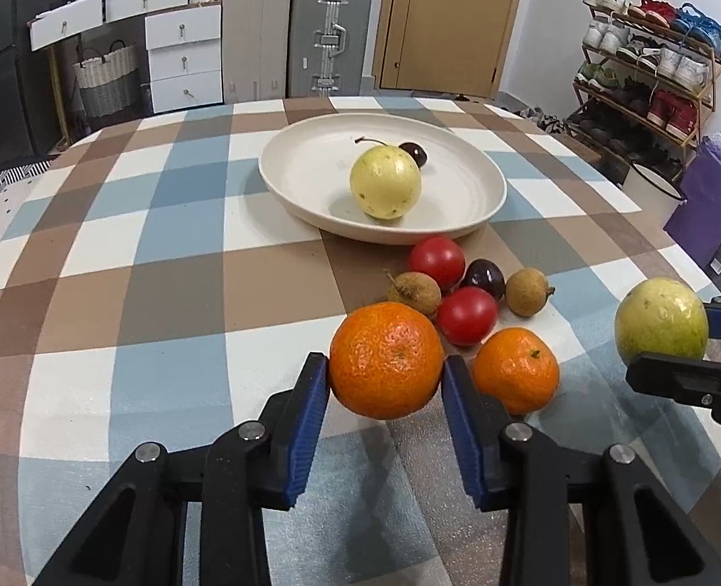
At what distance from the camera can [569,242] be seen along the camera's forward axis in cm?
26.2

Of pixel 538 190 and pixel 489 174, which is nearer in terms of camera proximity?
pixel 489 174

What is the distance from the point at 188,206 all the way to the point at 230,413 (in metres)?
0.175

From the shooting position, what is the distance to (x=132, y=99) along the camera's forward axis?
1245 millimetres

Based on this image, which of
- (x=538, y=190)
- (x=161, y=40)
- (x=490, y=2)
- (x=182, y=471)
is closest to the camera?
(x=182, y=471)

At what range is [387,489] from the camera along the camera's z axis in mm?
131

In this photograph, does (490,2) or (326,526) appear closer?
(326,526)

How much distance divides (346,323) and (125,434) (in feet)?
0.396

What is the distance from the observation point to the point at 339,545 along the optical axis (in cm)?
11.3

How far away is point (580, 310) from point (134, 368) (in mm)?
272

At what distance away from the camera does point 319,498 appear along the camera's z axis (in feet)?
0.415

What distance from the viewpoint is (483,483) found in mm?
69

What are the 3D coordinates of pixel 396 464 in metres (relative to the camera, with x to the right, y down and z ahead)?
(0.014, 0.073, 0.139)

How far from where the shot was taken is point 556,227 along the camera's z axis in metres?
0.274

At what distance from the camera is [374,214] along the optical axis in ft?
0.772

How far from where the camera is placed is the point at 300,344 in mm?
177

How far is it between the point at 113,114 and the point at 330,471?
1.826m

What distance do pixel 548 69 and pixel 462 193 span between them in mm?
2144

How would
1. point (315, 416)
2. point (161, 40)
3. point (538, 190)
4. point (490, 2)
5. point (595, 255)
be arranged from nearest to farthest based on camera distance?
point (315, 416) < point (595, 255) < point (538, 190) < point (161, 40) < point (490, 2)

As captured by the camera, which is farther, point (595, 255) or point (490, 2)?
point (490, 2)

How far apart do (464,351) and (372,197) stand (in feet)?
0.367

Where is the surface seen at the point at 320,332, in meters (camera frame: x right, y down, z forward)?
(-0.021, 0.020, 0.184)

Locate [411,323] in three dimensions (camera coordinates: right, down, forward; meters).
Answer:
(0.017, 0.010, 0.118)
